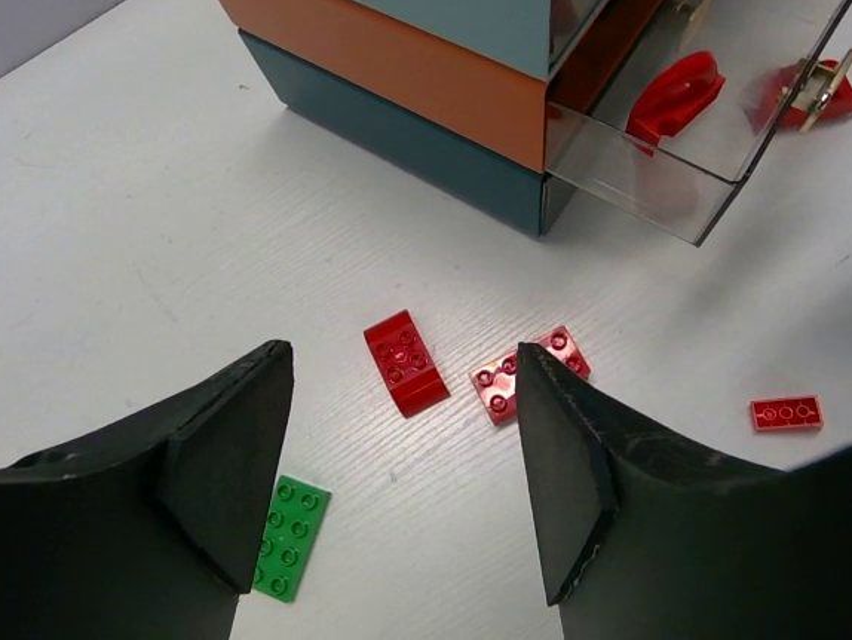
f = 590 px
<question>Fingertips: closer than 0.12m to the larger red lego at [495, 379]? Return a boolean.</question>
<answer>false</answer>
<question>Tell the distance of the fingers tips to the green lego at [300, 505]. (Unit: meters)</question>
<answer>0.231m</answer>
